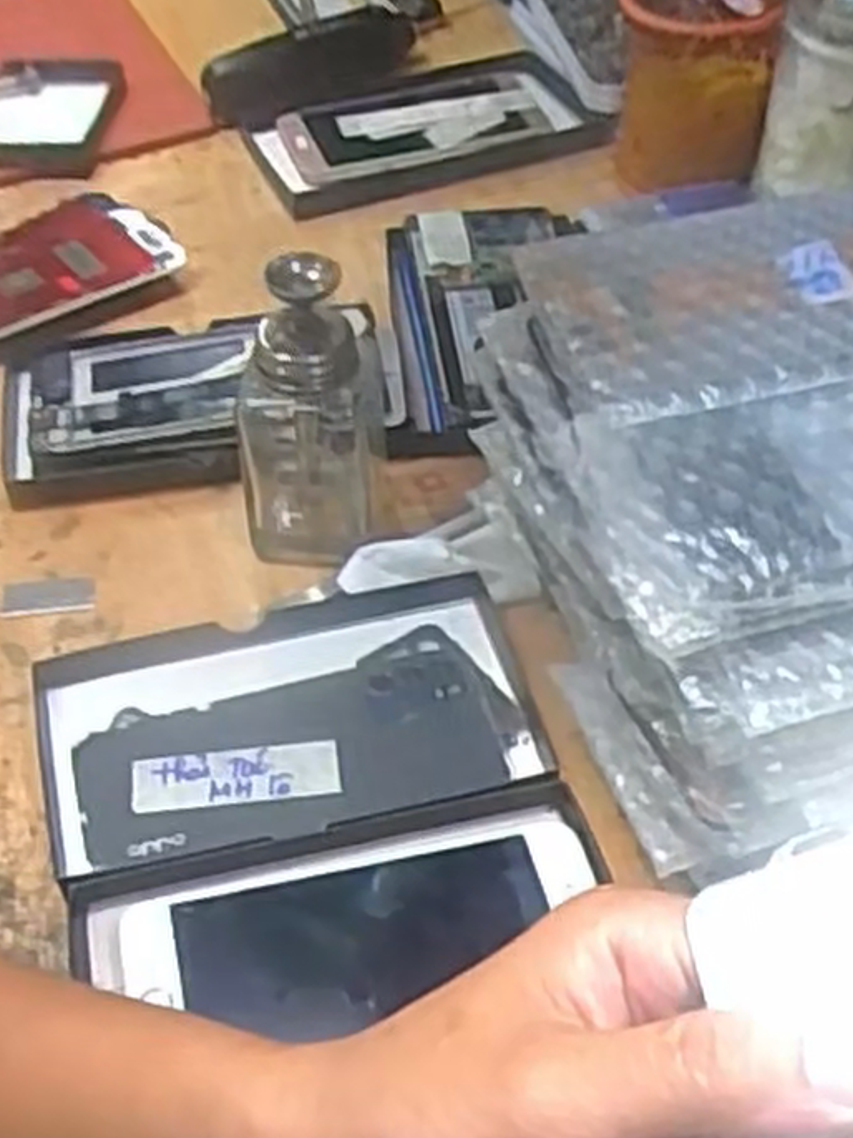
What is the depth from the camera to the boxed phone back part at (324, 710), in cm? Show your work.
Edge pixels: (41, 776), (520, 674)
Physical span parallel to the image plane ≈ 18.4 cm
Span in the image = √((520 − 41)² + (776 − 674)²) = 490 px
Focal length ≈ 1300 px
Distance from the camera = focal length × physical span / span in the image = 1300 × 18.4 / 490 = 48.8 cm
